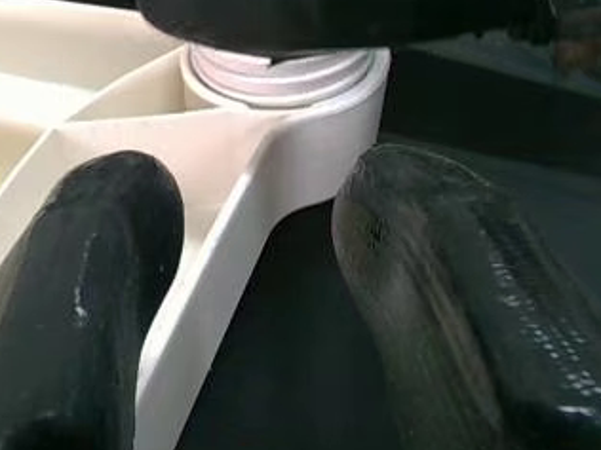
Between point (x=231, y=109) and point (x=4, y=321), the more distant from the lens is point (x=231, y=109).
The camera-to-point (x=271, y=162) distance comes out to 189 millimetres.
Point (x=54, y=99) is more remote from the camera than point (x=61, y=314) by 155 millimetres.
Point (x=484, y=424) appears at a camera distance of 65 millimetres.
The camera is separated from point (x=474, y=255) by 71 millimetres.
